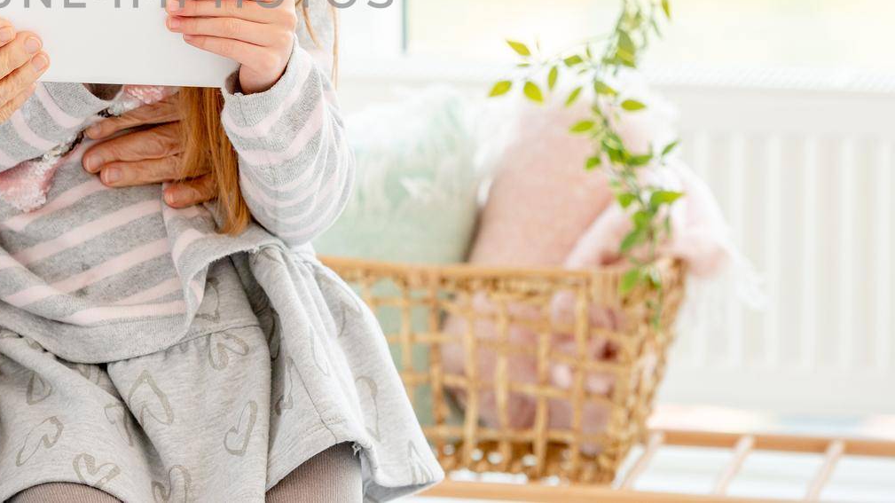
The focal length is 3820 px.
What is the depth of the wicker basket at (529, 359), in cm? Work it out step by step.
Edge pixels: (331, 269), (684, 271)
True size ≈ 36.9 cm
Size in pixels = sqrt((684 - 331)^2 + (271 - 269)^2) = 353 px
Depth = focal length * true size / size in pixels = 3820 * 36.9 / 353 = 399.3 cm
